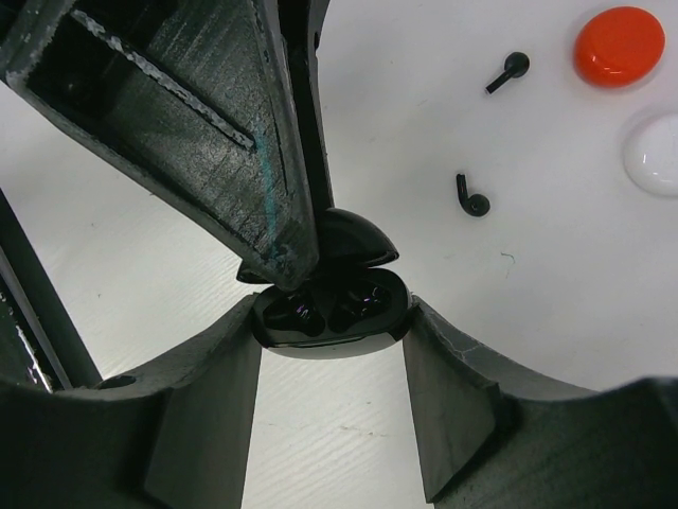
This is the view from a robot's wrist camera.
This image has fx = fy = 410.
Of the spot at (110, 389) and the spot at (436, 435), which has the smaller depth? The spot at (110, 389).
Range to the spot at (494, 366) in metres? Approx. 0.084 metres.
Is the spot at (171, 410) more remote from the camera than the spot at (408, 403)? No.
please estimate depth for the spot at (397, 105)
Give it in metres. Approx. 0.296 metres.
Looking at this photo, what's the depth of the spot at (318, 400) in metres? Approx. 0.292 metres.
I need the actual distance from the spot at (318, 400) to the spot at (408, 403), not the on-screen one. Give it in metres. Approx. 0.063 metres.
